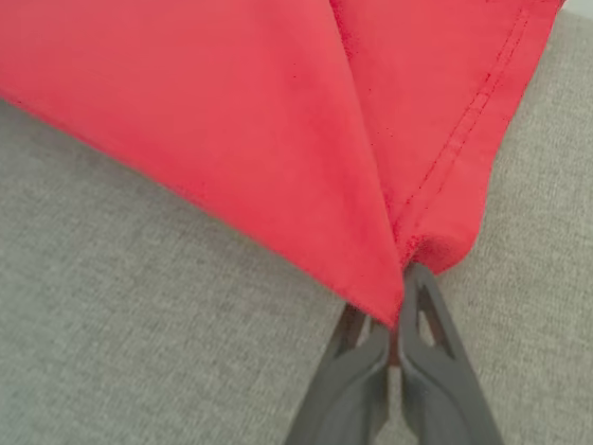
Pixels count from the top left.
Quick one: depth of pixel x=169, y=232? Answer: Its depth is about 16.4 cm.
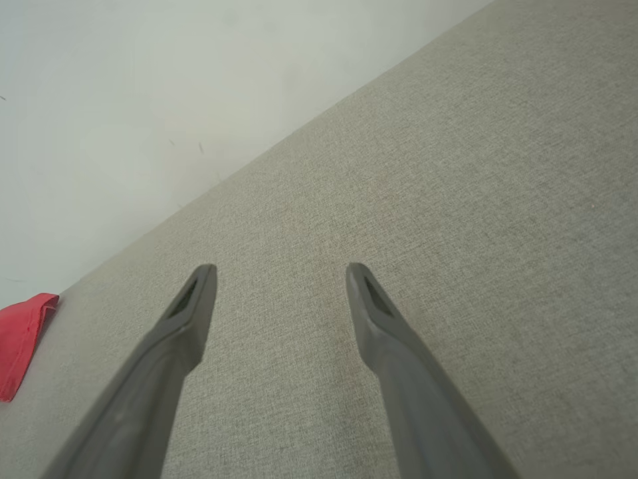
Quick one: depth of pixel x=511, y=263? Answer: Its depth is about 15.7 cm.
